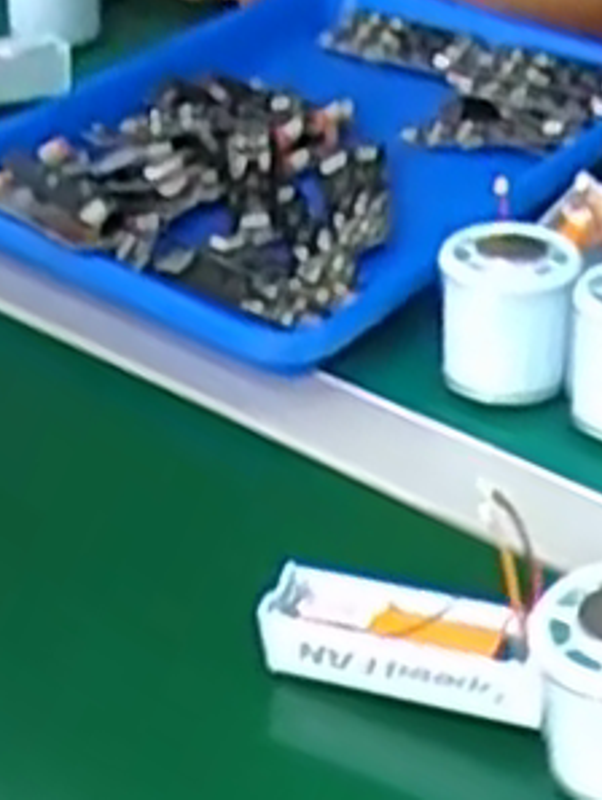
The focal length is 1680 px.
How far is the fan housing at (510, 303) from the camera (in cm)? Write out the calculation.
Opposite edges: (509, 222), (509, 406)
Actual size ≈ 7.7 cm
Apparent size = 406 − 222 = 184 px
Distance = focal length × actual size / apparent size = 1680 × 7.7 / 184 = 70.3 cm
